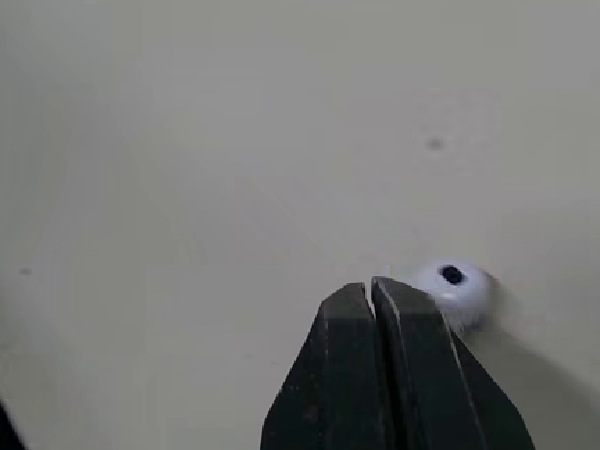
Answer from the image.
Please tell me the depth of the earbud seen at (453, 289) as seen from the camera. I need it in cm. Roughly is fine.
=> roughly 11 cm
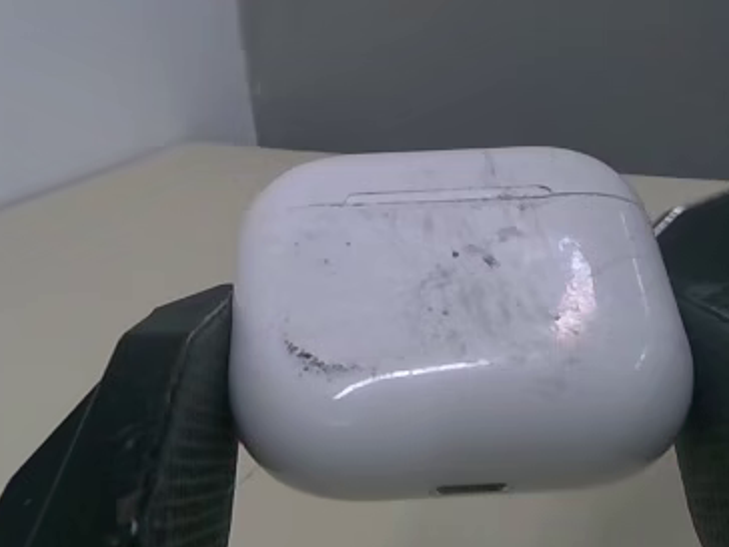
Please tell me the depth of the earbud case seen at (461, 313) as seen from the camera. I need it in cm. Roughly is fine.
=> roughly 9 cm
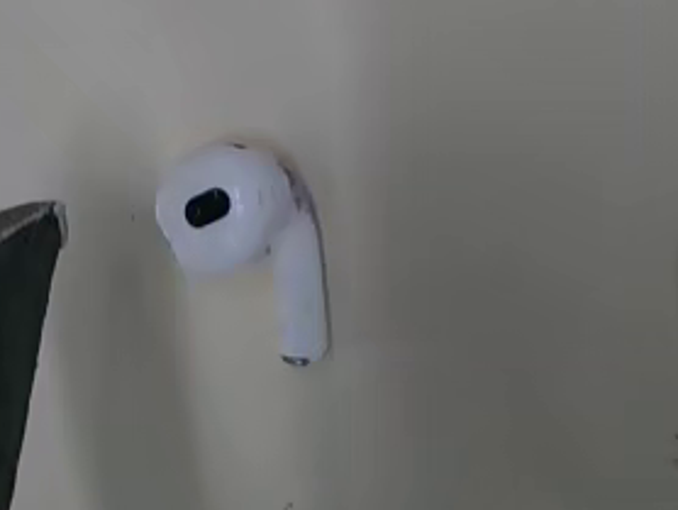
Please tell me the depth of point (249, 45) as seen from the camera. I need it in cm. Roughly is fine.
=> roughly 12 cm
